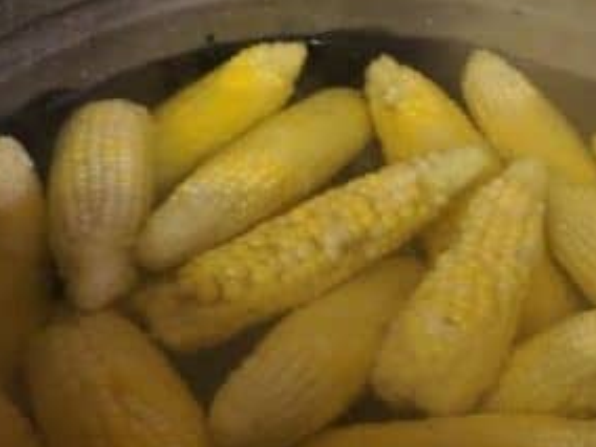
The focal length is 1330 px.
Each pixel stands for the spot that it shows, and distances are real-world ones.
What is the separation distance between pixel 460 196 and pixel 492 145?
1.7 inches

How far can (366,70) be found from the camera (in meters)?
0.68

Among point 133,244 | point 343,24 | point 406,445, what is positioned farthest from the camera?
point 343,24

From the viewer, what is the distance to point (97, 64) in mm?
656

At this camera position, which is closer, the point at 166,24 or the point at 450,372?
the point at 450,372

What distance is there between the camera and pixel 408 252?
1.95 feet

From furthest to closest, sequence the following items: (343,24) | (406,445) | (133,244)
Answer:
(343,24) → (133,244) → (406,445)

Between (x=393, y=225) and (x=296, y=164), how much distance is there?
0.07 m

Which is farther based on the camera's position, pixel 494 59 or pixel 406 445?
pixel 494 59

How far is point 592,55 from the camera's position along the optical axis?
0.66m

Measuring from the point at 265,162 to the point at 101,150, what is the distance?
73 millimetres

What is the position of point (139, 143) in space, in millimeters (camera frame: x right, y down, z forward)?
(-71, -36, 603)

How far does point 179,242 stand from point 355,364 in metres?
0.10

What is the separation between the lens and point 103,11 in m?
0.64

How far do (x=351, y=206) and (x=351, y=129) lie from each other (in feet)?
0.26

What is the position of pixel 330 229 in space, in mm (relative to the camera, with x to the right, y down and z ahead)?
(14, 3, 560)

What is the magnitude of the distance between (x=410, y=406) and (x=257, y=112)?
18cm

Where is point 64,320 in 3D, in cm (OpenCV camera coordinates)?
(-10, 4, 55)

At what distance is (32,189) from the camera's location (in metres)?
0.59

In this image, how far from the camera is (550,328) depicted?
1.82 ft

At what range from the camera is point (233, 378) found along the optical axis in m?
0.51

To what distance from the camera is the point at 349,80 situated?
68 cm

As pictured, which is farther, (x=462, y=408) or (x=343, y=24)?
(x=343, y=24)
